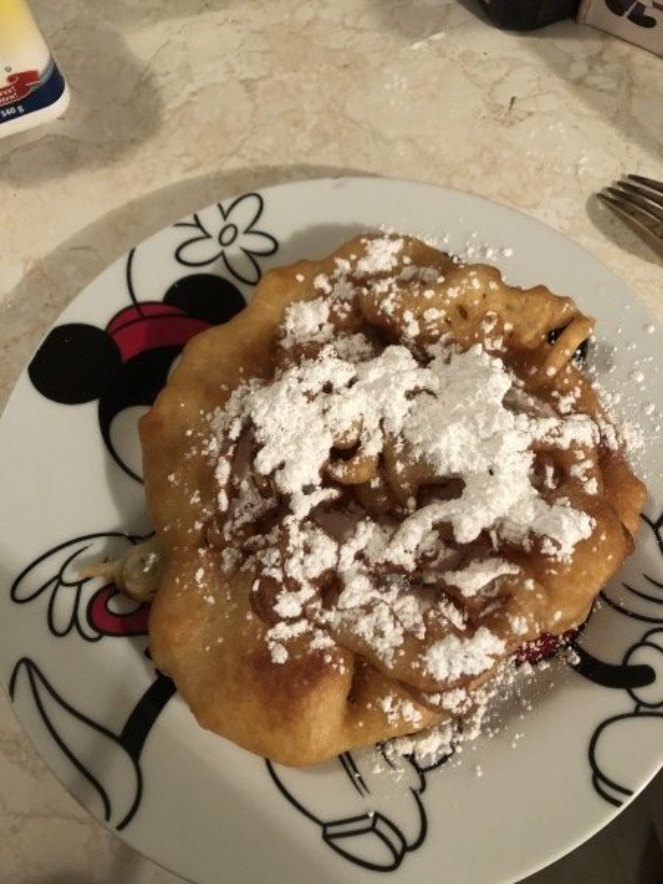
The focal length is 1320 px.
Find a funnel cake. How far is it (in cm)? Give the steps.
Location: (374, 497)
Endpoints: (207, 727), (534, 289)
Apparent size = √((534 − 207)² + (727 − 289)²) = 547 px
True size ≈ 18.0 cm
Depth = focal length × true size / apparent size = 1320 × 18.0 / 547 = 43.4 cm
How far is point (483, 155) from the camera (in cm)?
57.4
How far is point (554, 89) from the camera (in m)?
0.590
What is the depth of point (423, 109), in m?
0.586
